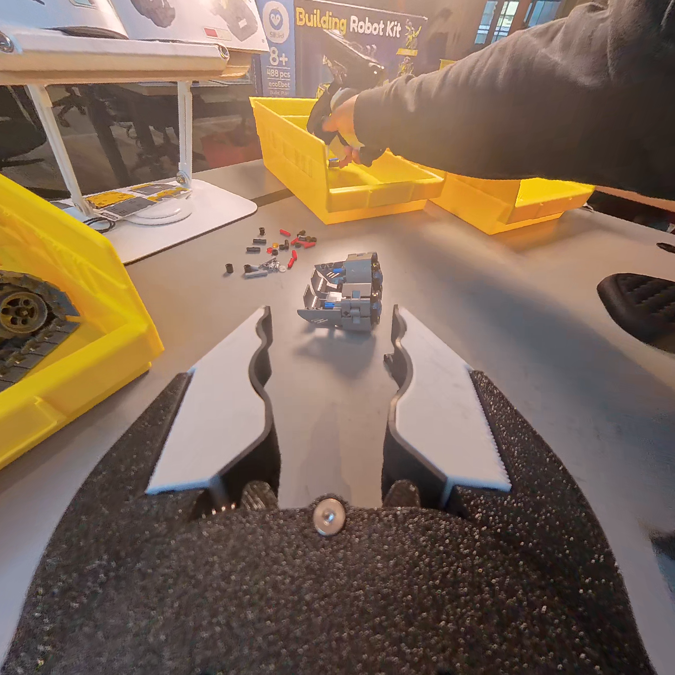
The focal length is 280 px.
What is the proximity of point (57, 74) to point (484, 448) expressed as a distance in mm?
381

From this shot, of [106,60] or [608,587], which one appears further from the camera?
[106,60]

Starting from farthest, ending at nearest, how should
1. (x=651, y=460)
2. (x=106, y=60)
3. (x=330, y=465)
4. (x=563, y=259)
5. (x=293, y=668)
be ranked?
(x=563, y=259) > (x=106, y=60) > (x=651, y=460) > (x=330, y=465) > (x=293, y=668)

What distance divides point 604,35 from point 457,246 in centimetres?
21.7

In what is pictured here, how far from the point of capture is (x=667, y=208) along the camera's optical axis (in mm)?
494

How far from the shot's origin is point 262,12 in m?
0.437

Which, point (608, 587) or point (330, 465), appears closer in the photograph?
point (608, 587)

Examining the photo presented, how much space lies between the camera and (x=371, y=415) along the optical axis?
209 millimetres

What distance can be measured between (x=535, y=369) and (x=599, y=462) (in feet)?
0.265

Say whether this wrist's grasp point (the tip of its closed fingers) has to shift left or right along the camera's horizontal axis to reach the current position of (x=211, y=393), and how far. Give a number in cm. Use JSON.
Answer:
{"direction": "left", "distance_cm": 3.7}

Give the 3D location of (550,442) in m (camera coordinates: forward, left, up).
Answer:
(0.206, -0.154, -0.077)

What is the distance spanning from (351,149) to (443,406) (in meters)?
0.522

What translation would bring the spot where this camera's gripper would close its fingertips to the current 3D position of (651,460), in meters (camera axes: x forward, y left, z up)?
(0.050, -0.224, -0.103)

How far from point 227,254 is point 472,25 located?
2.990ft

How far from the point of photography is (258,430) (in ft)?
0.239

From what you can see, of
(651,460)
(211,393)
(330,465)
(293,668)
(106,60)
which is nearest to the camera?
(293,668)

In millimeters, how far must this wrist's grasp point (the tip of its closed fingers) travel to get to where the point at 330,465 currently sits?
101

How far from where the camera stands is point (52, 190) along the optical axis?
1.636 meters

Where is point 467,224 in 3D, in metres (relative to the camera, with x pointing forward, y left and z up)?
(0.455, -0.209, 0.182)

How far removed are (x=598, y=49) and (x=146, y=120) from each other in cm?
202.2

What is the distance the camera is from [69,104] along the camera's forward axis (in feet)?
8.996

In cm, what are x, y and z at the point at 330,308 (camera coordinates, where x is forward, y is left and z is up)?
(24.4, 0.6, 2.5)

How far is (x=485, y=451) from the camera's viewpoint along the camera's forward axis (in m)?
0.068

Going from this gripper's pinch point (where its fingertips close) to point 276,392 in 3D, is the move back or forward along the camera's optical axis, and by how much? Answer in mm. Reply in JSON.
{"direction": "forward", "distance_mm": 62}

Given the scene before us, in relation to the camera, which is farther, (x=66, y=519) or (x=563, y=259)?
(x=563, y=259)

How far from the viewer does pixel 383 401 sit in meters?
0.218

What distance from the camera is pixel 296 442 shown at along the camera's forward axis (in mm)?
190
